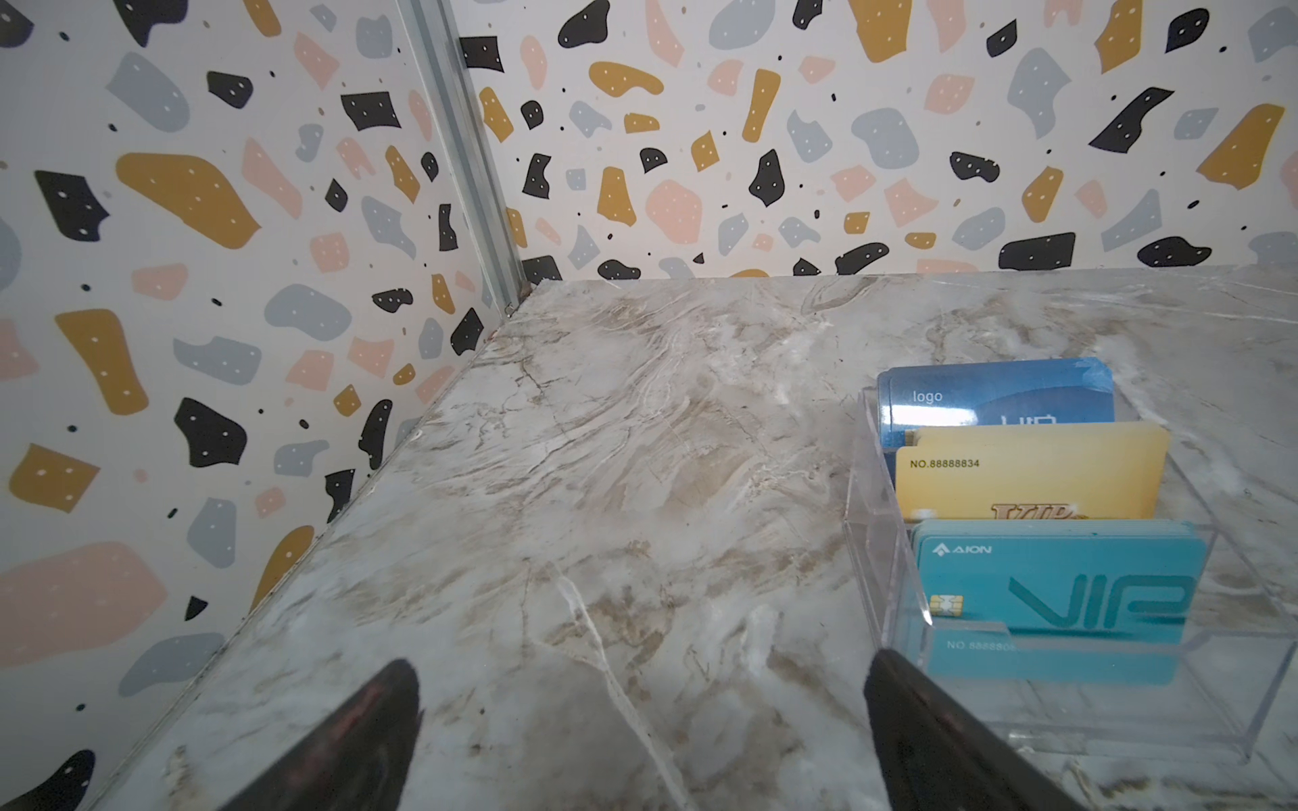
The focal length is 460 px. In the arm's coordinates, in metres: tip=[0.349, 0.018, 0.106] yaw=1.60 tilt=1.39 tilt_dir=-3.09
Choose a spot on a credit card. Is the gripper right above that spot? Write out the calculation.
Credit card: pixel (980, 471)
Going straight down, the gripper lands: below the image
Error right in the image ≈ 0.127 m
Error up in the image ≈ 0.083 m
Image right, in the arm's axes = (cos(yaw), sin(yaw)) = (cos(1.60), sin(1.60)) = (-0.029, 1.000)
Image up, in the arm's axes = (-sin(yaw), cos(yaw)) = (-1.000, -0.029)
Move = error right × image right + error up × image up = 0.127 × (-0.029, 1.000) + 0.083 × (-1.000, -0.029) = (-0.087, 0.125) m
New position = tip + move = (0.349, 0.018) + (-0.087, 0.125) = (0.262, 0.143) m
Distance to move = √((-0.087)² + 0.125²) = 0.152 m
Lined up (within 0.02 m)? 0.152 ≥ 0.02, so no
